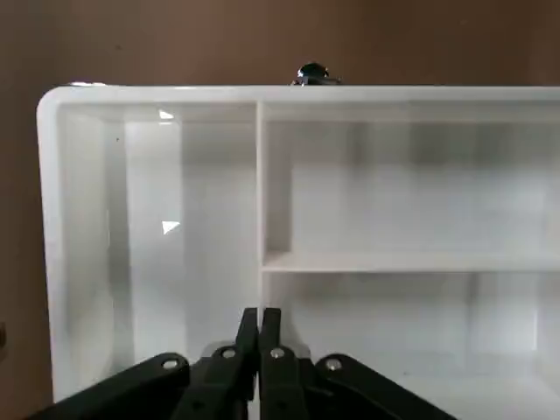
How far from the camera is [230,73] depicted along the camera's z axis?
274 mm

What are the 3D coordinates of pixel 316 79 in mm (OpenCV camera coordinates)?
(19, -73, 182)

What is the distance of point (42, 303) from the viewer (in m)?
0.27

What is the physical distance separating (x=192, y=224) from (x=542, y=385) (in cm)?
20.1

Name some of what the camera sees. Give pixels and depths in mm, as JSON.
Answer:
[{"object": "divided partition", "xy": [394, 261], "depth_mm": 163}]

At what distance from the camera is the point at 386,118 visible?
156mm

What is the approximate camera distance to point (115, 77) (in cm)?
26.4

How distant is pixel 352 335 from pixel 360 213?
2.56 inches

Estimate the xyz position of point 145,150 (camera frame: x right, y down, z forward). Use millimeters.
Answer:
(-67, -32, 166)

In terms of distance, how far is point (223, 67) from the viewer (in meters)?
0.27

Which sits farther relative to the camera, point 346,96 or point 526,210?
point 526,210

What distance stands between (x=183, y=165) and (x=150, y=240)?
0.138 ft

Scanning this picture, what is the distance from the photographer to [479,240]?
0.551ft

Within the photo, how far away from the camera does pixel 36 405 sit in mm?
280

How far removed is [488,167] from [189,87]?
0.14 m

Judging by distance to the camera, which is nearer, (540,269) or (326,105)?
(326,105)

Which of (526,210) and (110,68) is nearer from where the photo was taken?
(526,210)

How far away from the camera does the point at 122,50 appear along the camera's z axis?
10.36 inches
